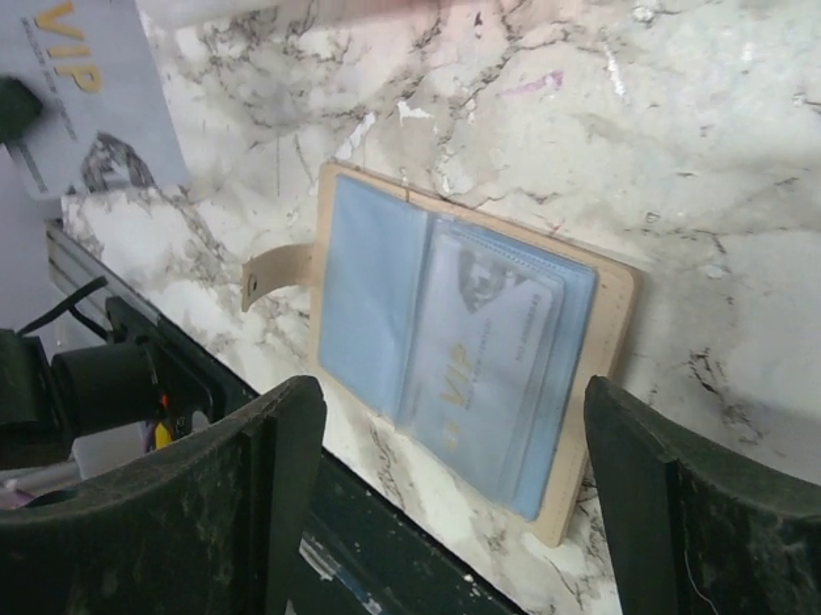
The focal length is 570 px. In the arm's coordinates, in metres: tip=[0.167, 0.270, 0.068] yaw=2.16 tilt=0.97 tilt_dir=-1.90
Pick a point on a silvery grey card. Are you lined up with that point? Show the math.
Silvery grey card: pixel (99, 144)
Where the gripper would land if lowered straight down: (556, 357)
Gap right in the picture ≈ -0.133 m
Gap up in the picture ≈ 0.072 m
Picture right, in the arm's axes = (cos(yaw), sin(yaw)) = (cos(2.16), sin(2.16)) = (-0.556, 0.831)
Picture up, in the arm's axes = (-sin(yaw), cos(yaw)) = (-0.831, -0.556)
Move = gap right × picture right + gap up × picture up = -0.133 × (-0.556, 0.831) + 0.072 × (-0.831, -0.556) = (0.014, -0.151) m
Target = tip + move = (0.167, 0.270) + (0.014, -0.151) = (0.181, 0.119) m
Length of the move = √(0.014² + (-0.151)²) = 0.152 m
Lined up (within 0.02 m)? 0.152 ≥ 0.02, so no
